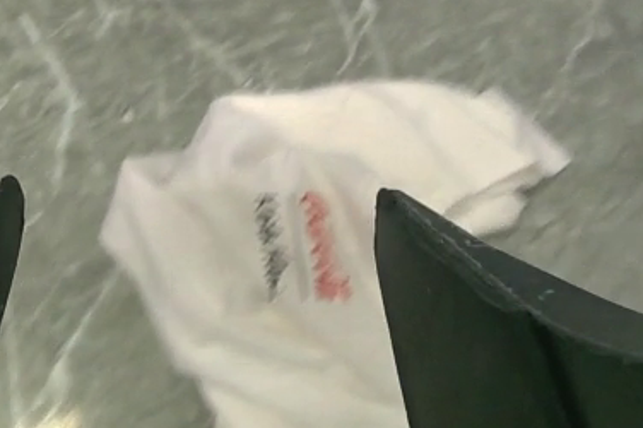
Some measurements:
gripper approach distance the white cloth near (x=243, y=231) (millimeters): 109
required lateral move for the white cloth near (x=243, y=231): right
